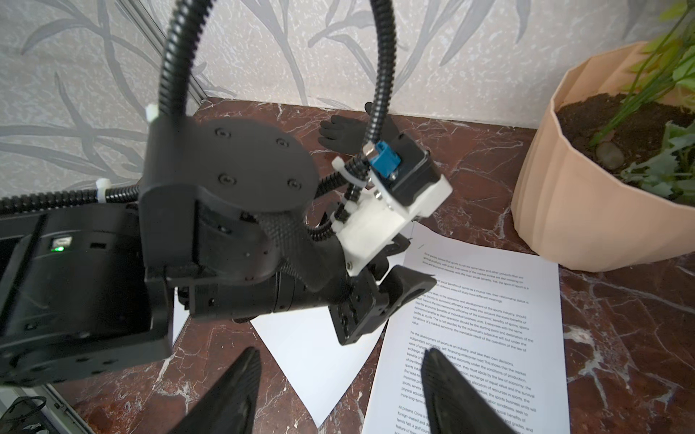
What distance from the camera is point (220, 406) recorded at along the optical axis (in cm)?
6.6

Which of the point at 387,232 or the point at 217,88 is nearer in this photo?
the point at 387,232

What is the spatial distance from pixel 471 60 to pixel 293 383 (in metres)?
0.576

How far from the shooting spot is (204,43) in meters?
0.633

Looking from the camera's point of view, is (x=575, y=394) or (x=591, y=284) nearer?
(x=575, y=394)

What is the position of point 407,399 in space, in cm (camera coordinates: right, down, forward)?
(8.7, 21.4, 31.1)

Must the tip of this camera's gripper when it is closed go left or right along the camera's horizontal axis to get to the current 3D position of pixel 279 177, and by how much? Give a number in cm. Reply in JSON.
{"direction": "left", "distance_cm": 2.7}

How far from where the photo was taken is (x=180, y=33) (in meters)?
0.088

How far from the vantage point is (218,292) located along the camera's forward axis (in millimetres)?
147

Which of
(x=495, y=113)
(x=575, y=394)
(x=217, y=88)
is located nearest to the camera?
(x=575, y=394)

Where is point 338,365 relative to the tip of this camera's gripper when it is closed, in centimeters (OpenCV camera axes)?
(-0.1, 14.2, 25.0)

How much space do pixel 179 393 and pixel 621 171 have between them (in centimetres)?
64.2

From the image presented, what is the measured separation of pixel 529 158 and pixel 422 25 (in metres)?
0.290

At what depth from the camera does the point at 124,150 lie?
2.179 feet

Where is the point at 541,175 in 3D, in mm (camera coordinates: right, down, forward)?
(223, -45, 269)

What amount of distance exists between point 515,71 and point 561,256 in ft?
0.998

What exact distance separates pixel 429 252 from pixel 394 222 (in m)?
0.245

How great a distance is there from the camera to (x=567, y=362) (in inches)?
11.55

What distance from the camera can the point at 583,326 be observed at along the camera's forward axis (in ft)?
1.005

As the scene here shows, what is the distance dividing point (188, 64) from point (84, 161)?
2.493 ft

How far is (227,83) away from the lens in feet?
2.342

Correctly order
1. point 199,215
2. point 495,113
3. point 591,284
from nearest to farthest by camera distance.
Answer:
point 199,215 < point 591,284 < point 495,113

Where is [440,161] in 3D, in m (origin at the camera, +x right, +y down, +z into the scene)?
(0.192, -0.102, 0.466)

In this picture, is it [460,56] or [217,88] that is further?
[217,88]

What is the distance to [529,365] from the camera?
11.80 inches

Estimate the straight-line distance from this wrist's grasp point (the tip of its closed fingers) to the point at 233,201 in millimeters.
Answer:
70

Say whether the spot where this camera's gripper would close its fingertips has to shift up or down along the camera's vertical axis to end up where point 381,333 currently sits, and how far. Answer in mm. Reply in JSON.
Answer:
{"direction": "down", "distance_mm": 103}
